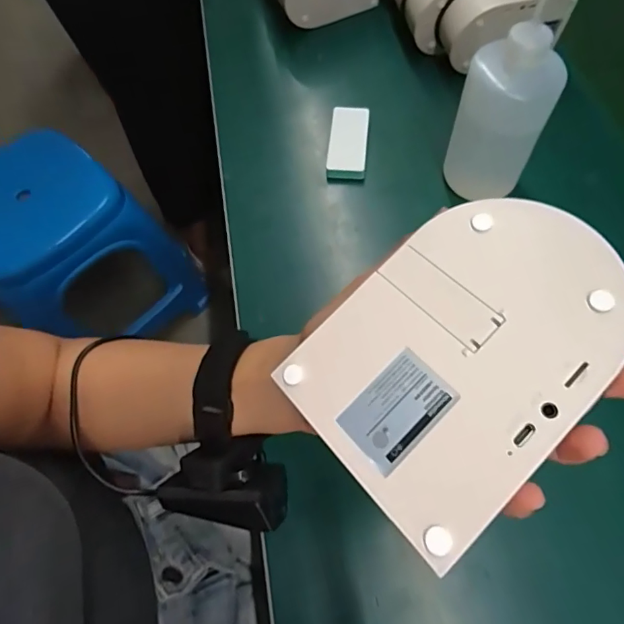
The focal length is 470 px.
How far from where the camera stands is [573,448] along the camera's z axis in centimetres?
18.9

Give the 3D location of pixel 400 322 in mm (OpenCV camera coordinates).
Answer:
(38, 3, 201)

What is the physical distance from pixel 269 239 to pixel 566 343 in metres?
0.353

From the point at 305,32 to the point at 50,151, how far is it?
22.07 inches

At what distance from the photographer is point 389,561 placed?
1.217ft

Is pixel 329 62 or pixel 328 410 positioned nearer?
pixel 328 410

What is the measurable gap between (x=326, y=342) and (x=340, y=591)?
23.9 cm

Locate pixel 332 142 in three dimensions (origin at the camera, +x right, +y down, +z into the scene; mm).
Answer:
(24, -190, 504)

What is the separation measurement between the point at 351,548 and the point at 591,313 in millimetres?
276

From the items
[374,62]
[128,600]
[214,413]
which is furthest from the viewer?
[374,62]

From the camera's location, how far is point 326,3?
0.554m

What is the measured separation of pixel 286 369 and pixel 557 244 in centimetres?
12.5

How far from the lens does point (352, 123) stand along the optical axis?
50.9 cm

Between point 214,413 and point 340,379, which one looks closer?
point 340,379

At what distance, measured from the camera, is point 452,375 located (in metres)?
0.187

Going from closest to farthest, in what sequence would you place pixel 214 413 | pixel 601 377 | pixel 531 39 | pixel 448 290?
pixel 601 377 → pixel 448 290 → pixel 214 413 → pixel 531 39

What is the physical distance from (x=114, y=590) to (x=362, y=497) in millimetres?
195

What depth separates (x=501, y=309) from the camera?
0.622 ft

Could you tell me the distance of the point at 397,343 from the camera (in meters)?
0.198

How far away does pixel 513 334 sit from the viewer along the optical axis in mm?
186

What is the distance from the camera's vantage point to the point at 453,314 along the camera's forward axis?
195 mm

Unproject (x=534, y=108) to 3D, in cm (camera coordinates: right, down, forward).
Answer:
(17.9, -16.4, 35.6)

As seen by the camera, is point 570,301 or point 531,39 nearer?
point 570,301
